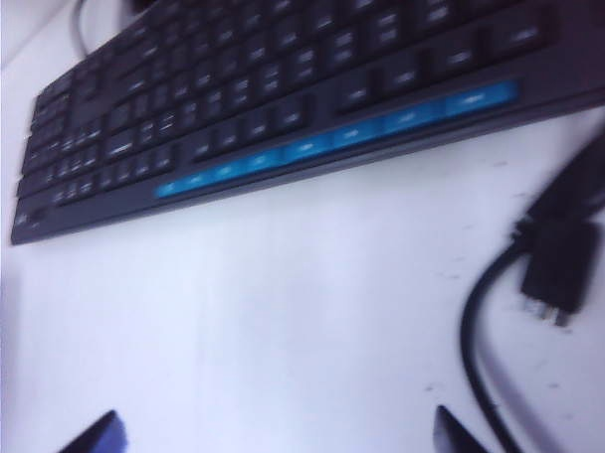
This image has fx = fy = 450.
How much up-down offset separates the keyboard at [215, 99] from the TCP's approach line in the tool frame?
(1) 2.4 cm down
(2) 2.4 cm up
(2)
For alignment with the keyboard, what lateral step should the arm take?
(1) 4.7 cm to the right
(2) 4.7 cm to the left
(2)
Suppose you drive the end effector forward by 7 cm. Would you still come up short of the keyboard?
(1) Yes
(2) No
(1)
